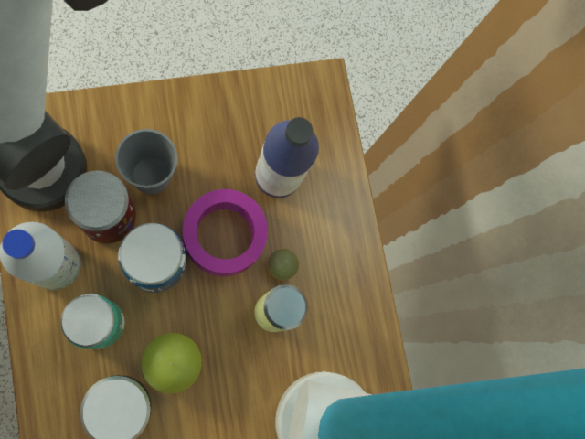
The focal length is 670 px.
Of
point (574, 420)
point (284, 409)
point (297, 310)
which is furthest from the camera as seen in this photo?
point (284, 409)

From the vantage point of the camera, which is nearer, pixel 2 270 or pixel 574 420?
pixel 574 420

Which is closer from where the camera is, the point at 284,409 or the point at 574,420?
the point at 574,420

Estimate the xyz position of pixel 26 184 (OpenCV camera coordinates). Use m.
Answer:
(-0.302, -0.040, 0.758)

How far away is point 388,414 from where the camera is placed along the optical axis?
19.75 inches

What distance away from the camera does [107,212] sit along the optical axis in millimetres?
797

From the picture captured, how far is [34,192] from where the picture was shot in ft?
2.831

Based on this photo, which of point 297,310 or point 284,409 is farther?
point 284,409

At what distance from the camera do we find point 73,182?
79.9 centimetres

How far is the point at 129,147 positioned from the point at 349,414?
1.482 ft

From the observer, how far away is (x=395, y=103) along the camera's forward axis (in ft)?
6.306

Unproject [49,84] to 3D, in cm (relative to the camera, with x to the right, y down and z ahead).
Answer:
(-65.0, -36.1, 179.2)

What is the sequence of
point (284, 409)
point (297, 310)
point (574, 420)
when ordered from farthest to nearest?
1. point (284, 409)
2. point (297, 310)
3. point (574, 420)

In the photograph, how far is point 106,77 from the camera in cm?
181.7

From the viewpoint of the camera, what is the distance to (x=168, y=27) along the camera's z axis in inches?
73.55

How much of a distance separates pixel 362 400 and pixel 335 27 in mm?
1501

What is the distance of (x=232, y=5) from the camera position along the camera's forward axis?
190.8 centimetres

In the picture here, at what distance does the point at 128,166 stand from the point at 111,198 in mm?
98

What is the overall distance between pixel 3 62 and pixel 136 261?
0.983ft

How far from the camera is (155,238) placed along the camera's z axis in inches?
31.96

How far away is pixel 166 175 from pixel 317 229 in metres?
0.223

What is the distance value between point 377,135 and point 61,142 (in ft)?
4.156

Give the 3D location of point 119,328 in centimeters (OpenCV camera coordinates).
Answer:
(-21.4, 13.5, 82.7)
